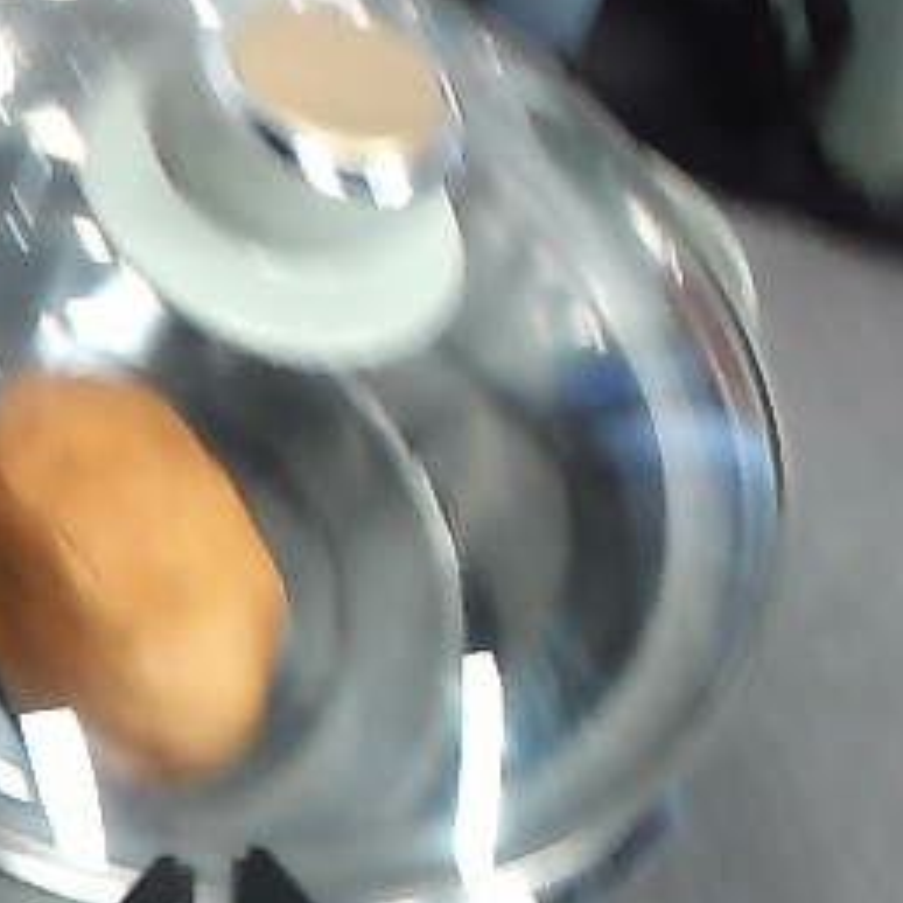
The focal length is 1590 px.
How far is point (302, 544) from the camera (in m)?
0.408
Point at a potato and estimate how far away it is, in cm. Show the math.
Pixel: (113, 568)
Endpoints: (15, 383), (209, 772)
Size in the image = sqrt((209 - 15)**2 + (772 - 383)**2) = 435 px
Physical size ~ 8.6 cm
Distance from the camera = focal length * physical size / size in the image = 1590 * 8.6 / 435 = 31.4 cm
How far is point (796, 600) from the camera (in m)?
0.514
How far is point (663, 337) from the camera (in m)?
0.347
